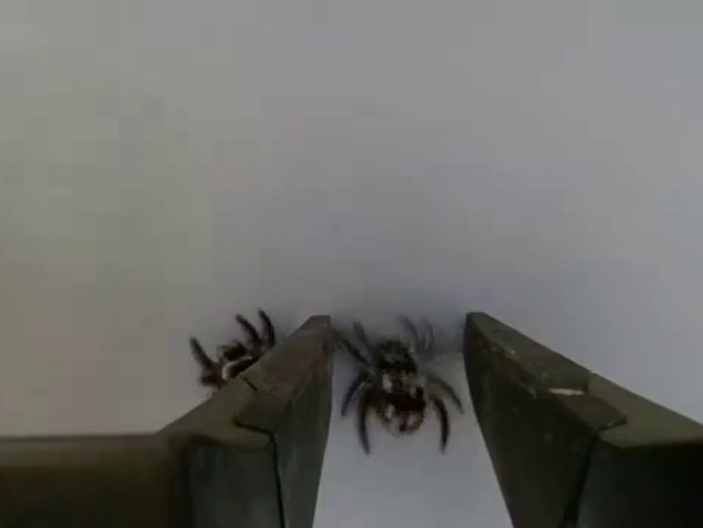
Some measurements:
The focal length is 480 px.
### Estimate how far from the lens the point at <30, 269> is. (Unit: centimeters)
10.9 centimeters

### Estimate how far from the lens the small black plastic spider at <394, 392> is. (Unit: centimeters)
11.3 centimeters

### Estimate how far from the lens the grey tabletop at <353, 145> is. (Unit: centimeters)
10.7 centimeters

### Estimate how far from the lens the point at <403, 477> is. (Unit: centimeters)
11.5 centimeters

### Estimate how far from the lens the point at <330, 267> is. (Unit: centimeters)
11.0 centimeters

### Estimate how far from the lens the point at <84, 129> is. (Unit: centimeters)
10.6 centimeters

